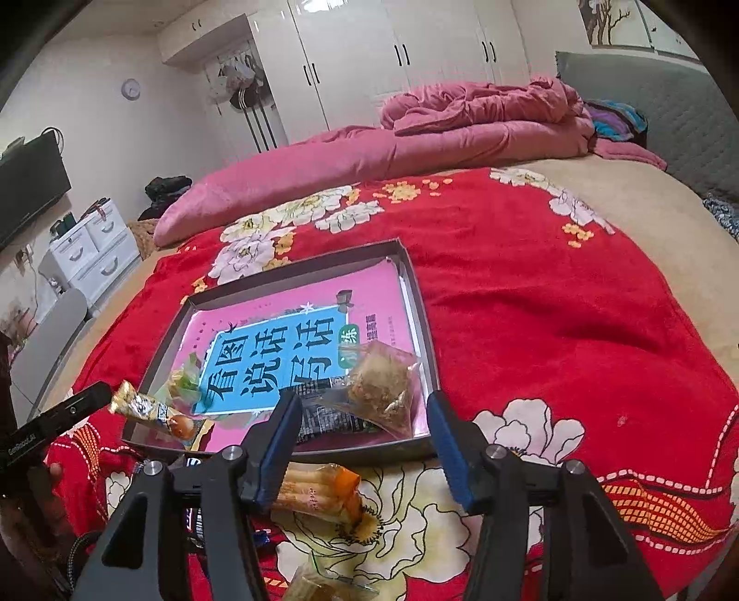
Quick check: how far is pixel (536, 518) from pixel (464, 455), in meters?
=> 0.101 meters
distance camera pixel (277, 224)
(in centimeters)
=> 51.2 centimeters
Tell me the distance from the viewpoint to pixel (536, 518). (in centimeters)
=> 11.1 centimeters
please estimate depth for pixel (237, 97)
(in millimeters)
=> 2193 millimeters
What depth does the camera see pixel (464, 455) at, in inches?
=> 3.1 inches
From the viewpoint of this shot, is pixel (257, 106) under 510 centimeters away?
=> yes
